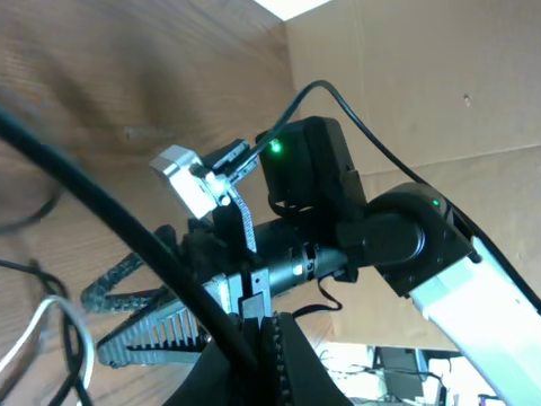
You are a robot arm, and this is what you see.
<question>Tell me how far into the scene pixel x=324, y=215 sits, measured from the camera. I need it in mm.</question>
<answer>273</answer>
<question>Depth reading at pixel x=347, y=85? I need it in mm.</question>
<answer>838</answer>
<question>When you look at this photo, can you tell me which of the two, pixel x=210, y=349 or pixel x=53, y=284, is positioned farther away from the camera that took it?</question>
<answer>pixel x=53, y=284</answer>
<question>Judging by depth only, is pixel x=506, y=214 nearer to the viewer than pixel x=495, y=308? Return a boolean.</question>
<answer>false</answer>
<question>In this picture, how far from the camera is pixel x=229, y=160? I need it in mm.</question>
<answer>231</answer>
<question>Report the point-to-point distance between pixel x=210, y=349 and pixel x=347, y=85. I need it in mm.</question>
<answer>842</answer>
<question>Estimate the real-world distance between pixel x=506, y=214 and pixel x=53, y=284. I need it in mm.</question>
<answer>771</answer>
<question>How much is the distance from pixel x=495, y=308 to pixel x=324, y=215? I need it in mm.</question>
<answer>126</answer>
